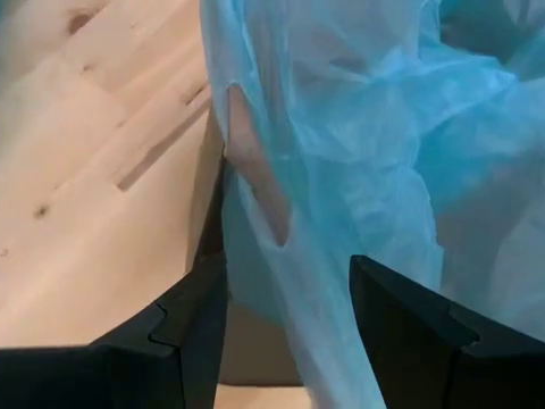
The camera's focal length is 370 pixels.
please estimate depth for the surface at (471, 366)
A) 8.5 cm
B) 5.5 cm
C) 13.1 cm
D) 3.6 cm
B)
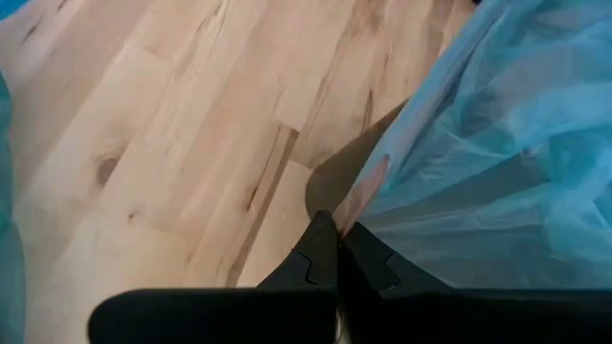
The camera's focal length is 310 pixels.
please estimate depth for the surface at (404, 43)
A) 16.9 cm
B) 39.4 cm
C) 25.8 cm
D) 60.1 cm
B)
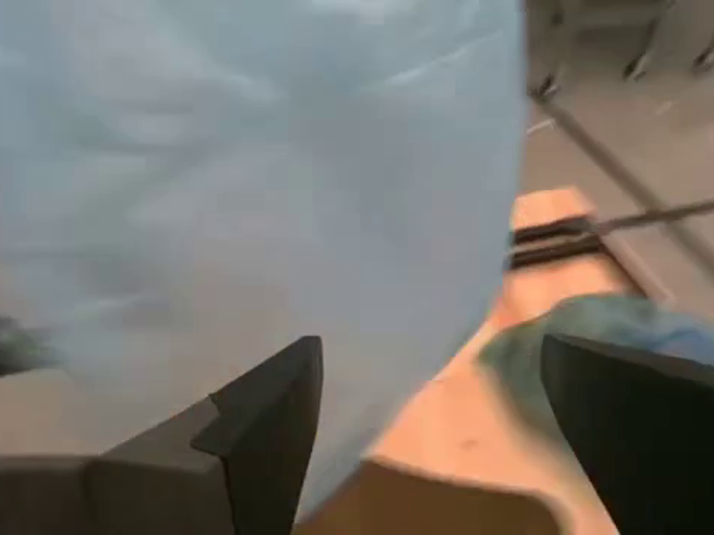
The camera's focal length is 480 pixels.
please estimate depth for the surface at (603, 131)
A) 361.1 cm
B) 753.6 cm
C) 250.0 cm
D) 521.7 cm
C)
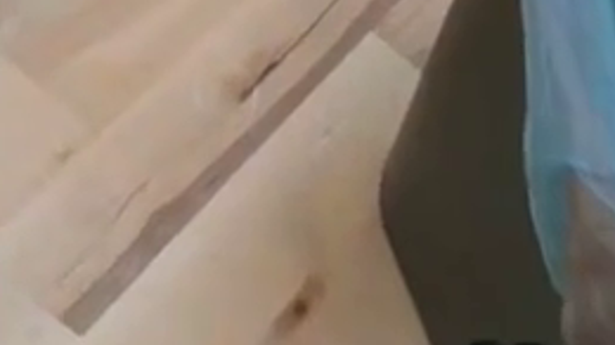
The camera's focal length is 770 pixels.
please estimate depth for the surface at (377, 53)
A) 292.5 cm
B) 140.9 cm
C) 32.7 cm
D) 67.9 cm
C)
